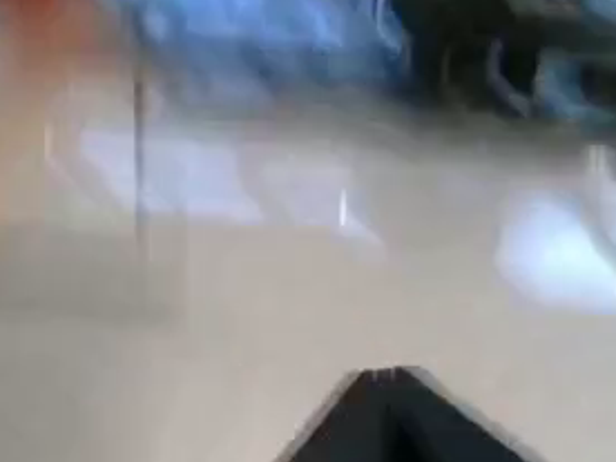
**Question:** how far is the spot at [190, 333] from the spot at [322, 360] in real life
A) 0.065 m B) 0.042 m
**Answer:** A)

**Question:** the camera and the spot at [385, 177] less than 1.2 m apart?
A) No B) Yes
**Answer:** B)

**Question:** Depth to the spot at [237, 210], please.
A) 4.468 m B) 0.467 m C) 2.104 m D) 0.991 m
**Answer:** B)

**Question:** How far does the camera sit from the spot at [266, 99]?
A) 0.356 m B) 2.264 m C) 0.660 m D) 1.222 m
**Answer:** C)

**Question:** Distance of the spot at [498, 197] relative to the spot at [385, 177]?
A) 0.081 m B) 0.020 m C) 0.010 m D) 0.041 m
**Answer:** A)

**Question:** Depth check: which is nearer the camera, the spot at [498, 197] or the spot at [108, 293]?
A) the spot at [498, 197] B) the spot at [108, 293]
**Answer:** B)

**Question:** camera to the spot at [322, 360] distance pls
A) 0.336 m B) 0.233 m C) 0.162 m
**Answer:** A)

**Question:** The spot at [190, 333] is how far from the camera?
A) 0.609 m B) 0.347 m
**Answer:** B)

